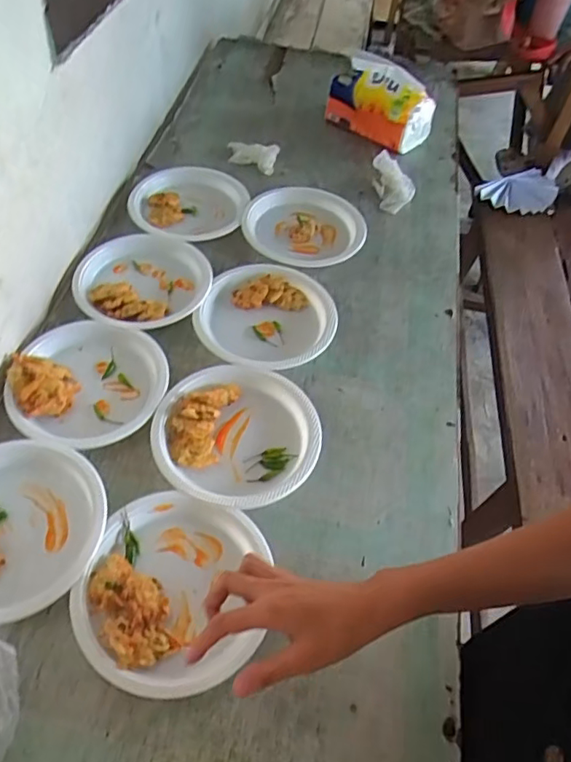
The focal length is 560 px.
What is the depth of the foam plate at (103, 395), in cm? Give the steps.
Edges: (5, 384), (169, 384)
True size ≈ 22.4 cm
Size in the image = 169 - 5 = 164 px
Distance = focal length * true size / size in the image = 560 * 22.4 / 164 = 76.5 cm
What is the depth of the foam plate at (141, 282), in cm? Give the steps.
Edges: (72, 280), (213, 280)
True size ≈ 22.6 cm
Size in the image = 213 - 72 = 141 px
Distance = focal length * true size / size in the image = 560 * 22.6 / 141 = 89.8 cm
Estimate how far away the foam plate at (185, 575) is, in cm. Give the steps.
Edges: (170, 490), (170, 699)
True size ≈ 22.1 cm
Size in the image = 699 - 490 = 209 px
Distance = focal length * true size / size in the image = 560 * 22.1 / 209 = 59.2 cm
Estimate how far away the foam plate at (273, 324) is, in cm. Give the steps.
Edges: (191, 317), (338, 317)
True size ≈ 22.4 cm
Size in the image = 338 - 191 = 147 px
Distance = focal length * true size / size in the image = 560 * 22.4 / 147 = 85.3 cm
